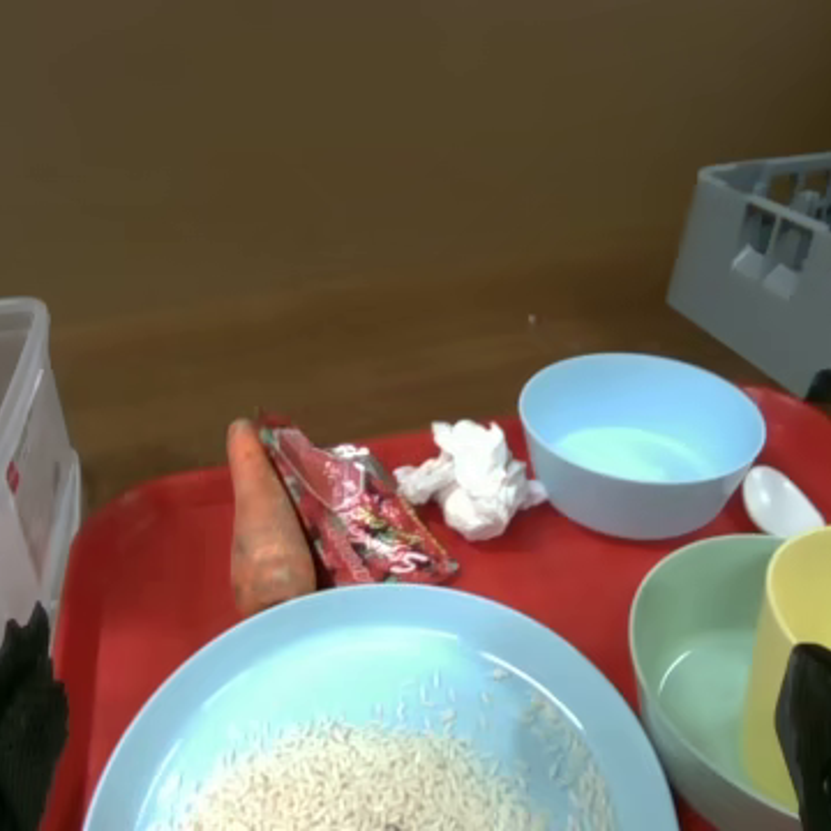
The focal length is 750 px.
If a curtain were drawn across the photo starting from the left edge, would the carrot be hidden before the centre is?
=> Yes.
Compared with panning left, does panning the camera right carry more or less chance of the carrot blocking the middle of the view?
=> Less.
